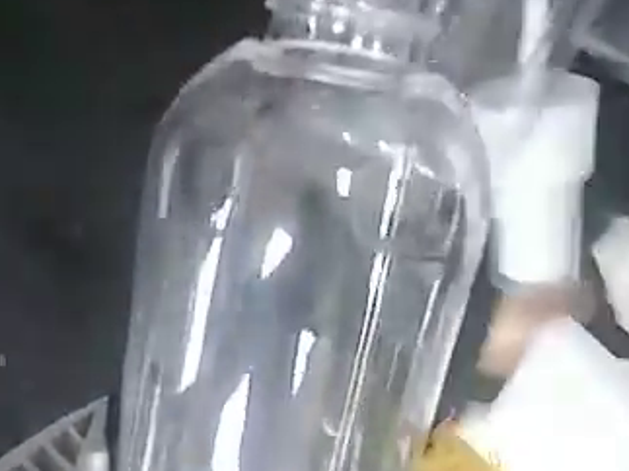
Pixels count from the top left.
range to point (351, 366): 12.3cm
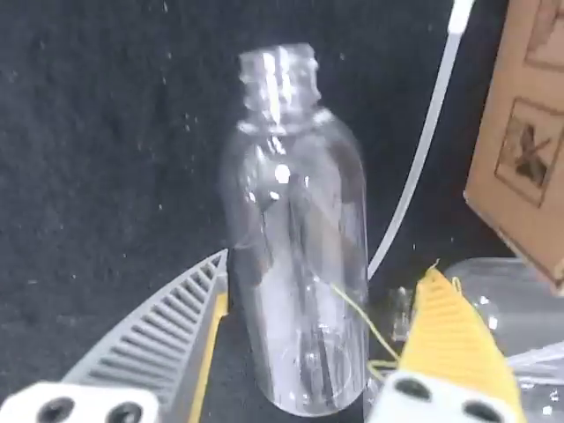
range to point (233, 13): 11.9cm
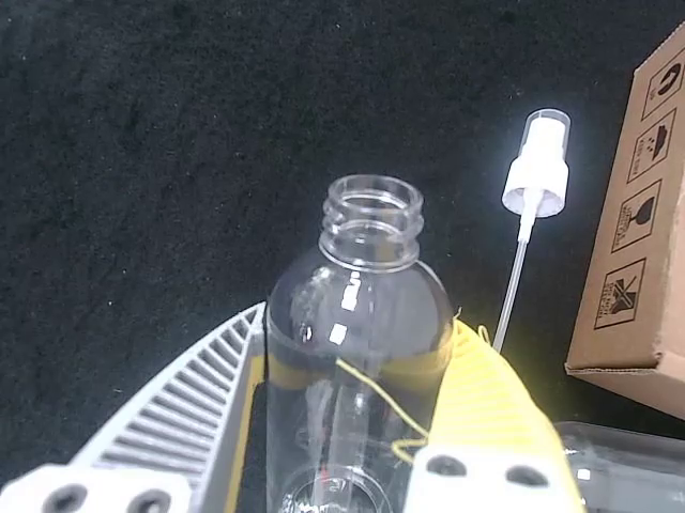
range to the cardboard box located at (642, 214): 17.4cm
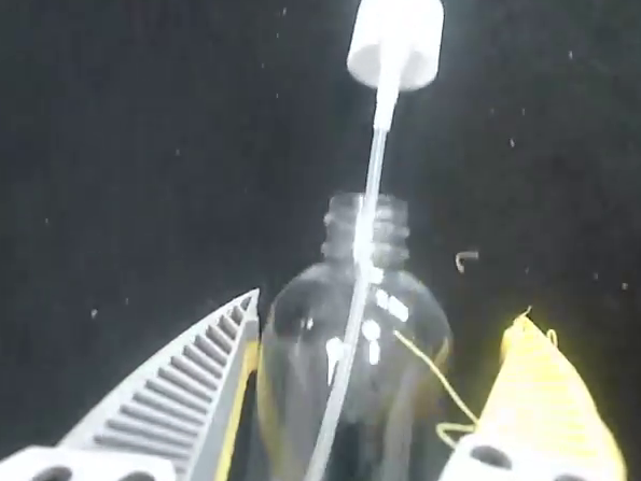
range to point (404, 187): 13.4cm
